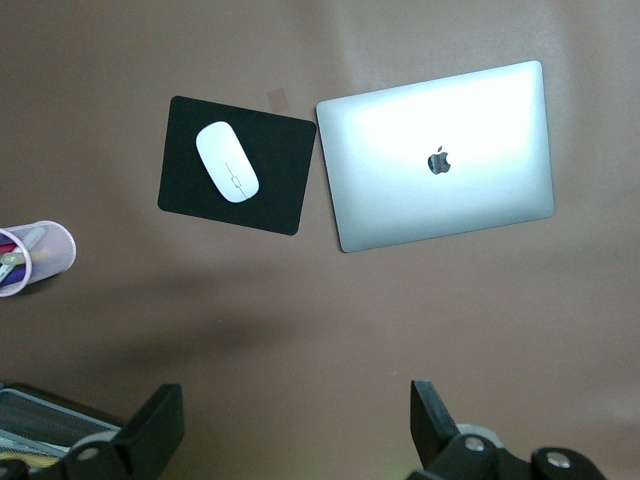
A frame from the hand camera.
object width the silver-grey laptop ... 209 mm.
length of the silver-grey laptop ... 300 mm.
the silver-grey laptop observed depth ... 527 mm.
